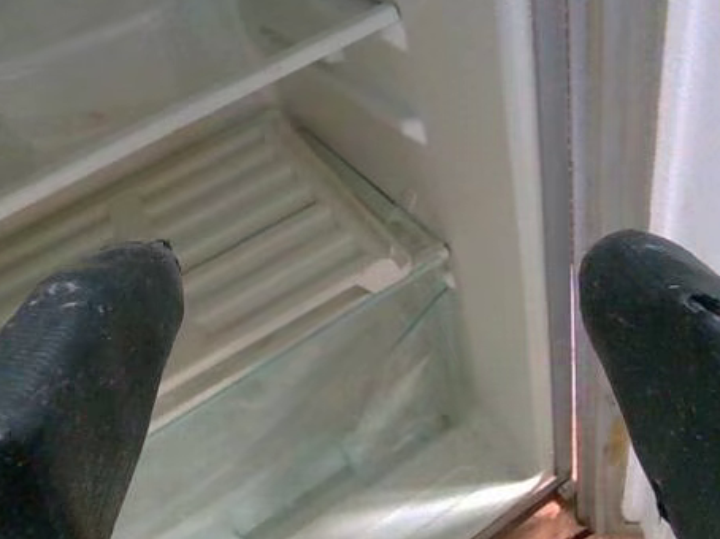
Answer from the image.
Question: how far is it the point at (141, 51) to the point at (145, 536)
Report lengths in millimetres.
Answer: 352

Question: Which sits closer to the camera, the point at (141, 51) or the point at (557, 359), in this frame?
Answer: point at (141, 51)

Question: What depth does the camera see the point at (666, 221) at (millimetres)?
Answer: 282

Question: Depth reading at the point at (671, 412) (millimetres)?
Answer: 80

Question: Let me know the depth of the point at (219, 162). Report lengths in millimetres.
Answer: 575

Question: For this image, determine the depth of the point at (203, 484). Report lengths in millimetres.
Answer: 485

